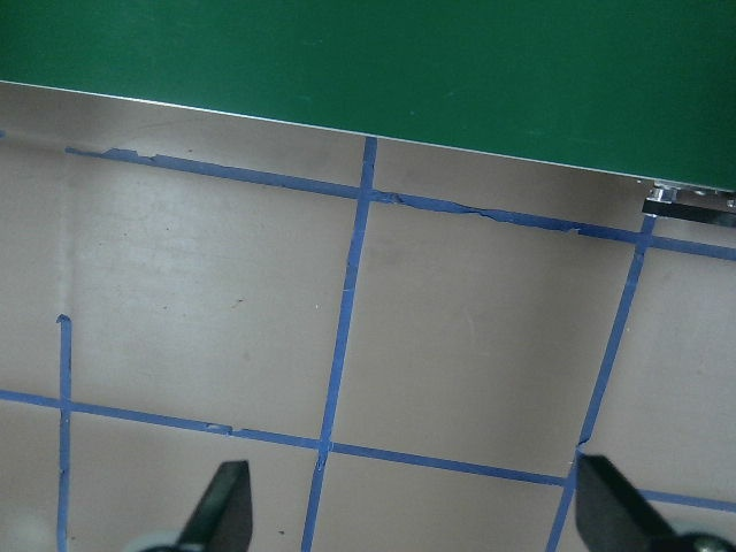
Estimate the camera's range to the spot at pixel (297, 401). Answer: 49.7 cm
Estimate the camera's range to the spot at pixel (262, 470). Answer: 51.7 cm
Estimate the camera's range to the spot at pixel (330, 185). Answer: 44.5 cm
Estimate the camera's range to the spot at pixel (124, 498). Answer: 52.9 cm
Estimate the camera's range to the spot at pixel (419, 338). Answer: 47.8 cm
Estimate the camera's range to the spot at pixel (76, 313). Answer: 48.1 cm
